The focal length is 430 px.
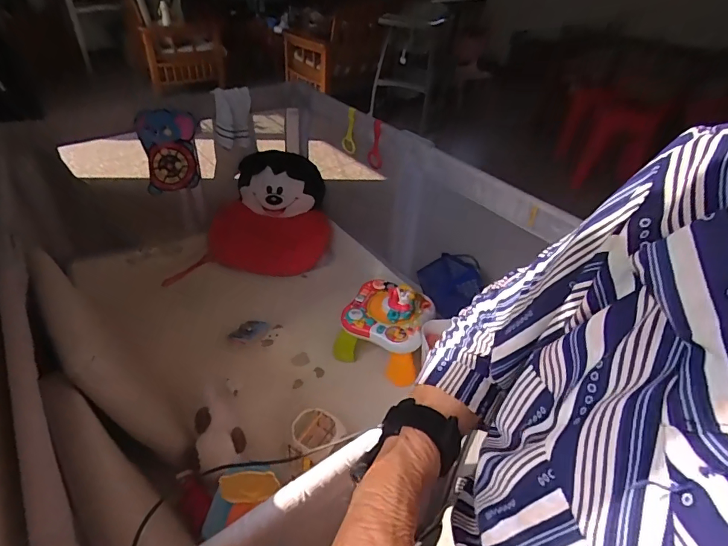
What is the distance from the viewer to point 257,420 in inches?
51.42

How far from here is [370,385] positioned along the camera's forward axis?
1.491 meters

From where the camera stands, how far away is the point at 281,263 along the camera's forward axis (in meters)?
1.952

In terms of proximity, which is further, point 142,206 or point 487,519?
point 142,206

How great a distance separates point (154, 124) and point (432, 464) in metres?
1.610

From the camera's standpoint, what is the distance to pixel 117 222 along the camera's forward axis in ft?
6.390

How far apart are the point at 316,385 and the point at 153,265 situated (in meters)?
0.901

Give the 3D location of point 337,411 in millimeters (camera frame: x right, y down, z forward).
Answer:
(-88, 451, 1413)

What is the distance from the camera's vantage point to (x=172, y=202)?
2071mm

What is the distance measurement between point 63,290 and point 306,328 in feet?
2.630

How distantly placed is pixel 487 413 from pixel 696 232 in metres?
0.221

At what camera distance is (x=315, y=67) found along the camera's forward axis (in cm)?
229.1

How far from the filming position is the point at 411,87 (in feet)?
6.851

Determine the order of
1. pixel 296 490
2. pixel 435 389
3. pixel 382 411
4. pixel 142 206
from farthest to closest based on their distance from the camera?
pixel 142 206 > pixel 382 411 > pixel 296 490 > pixel 435 389

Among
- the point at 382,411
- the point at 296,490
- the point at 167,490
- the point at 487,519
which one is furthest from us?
the point at 382,411

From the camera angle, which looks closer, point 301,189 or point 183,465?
point 183,465

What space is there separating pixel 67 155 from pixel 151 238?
0.806m

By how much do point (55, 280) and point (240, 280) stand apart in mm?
750

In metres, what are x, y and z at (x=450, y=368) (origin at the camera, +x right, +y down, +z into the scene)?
(0.068, 0.075, 0.346)

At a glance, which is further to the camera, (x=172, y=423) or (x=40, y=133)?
(x=40, y=133)

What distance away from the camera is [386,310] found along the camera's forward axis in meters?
1.401

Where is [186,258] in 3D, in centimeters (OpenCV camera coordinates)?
(-78.7, -6.4, 186.7)

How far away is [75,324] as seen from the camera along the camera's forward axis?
41.44 inches
